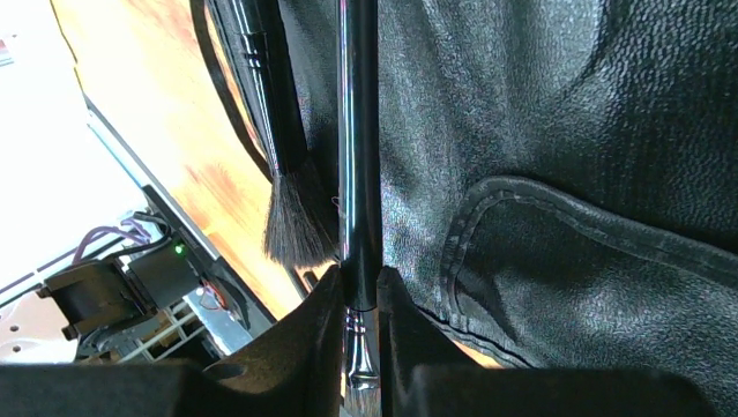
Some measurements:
**Question:** Assess if the spot at pixel x=578, y=228 is at a larger distance from the camera than the spot at pixel x=373, y=247.
A: No B: Yes
**Answer:** A

**Question:** How far apart are the spot at pixel x=703, y=340 and the spot at pixel x=363, y=201 in real space, point to point?
A: 79 millimeters B: 113 millimeters
**Answer:** A

**Question:** Please tell me whether the spot at pixel x=76, y=274 or the spot at pixel x=523, y=326 is farther from the camera.
A: the spot at pixel x=76, y=274 B: the spot at pixel x=523, y=326
**Answer:** A

**Question:** the depth at the spot at pixel x=405, y=98?
A: 128 millimeters B: 74 millimeters
**Answer:** A

**Question:** How far apart, point to point, are the spot at pixel x=405, y=98 and the spot at pixel x=76, y=274?
A: 465 millimeters B: 1030 millimeters C: 313 millimeters D: 692 millimeters
**Answer:** A

